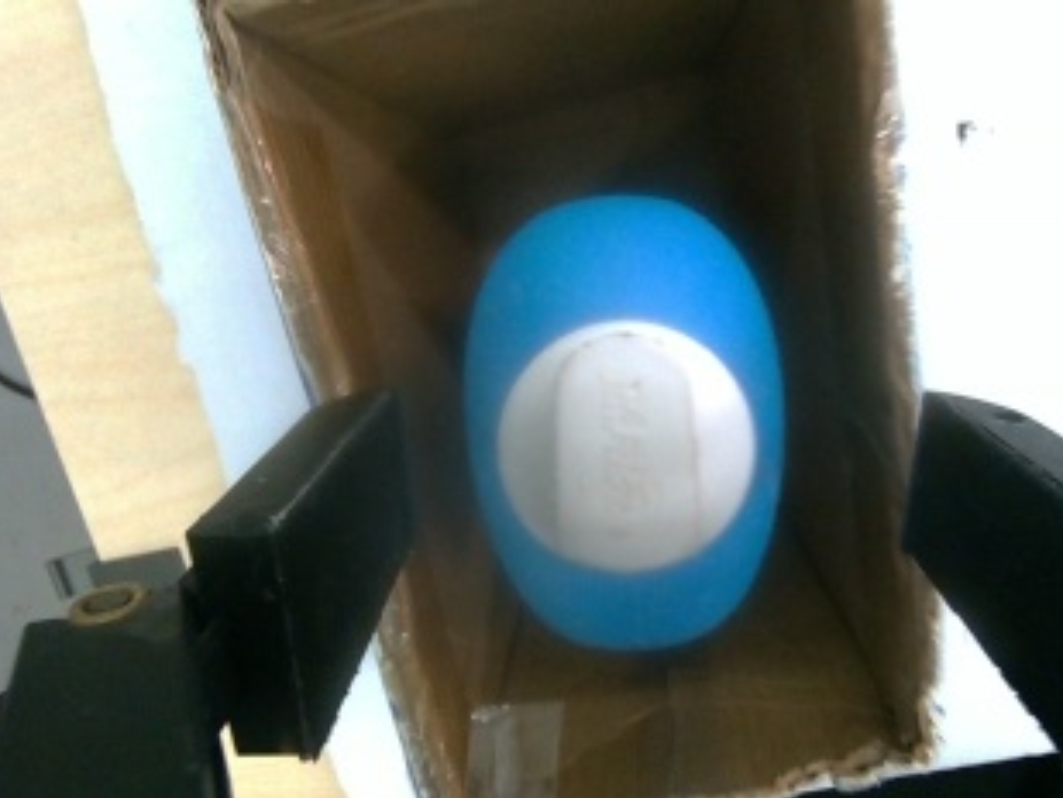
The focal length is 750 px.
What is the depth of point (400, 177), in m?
0.187
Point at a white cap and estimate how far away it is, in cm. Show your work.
Pixel: (627, 438)
Edges: (627, 325), (627, 569)
Apparent span = 569 − 325 = 244 px
Physical span ≈ 3.1 cm
Distance = focal length × physical span ÷ apparent span = 750 × 3.1 ÷ 244 = 9.5 cm
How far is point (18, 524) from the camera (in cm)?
105.6
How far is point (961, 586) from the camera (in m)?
0.090
